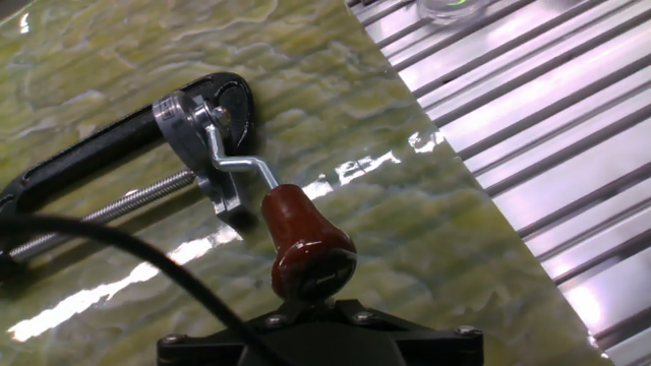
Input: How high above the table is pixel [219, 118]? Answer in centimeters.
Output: It's 6.1 cm up.
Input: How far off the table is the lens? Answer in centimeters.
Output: The camera is at 31.9 cm.
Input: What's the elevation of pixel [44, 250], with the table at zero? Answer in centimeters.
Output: It's 1.6 cm up.
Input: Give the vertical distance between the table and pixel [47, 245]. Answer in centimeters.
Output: It's 1.9 cm up.
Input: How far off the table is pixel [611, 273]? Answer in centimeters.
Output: Its height is 0.0 cm.
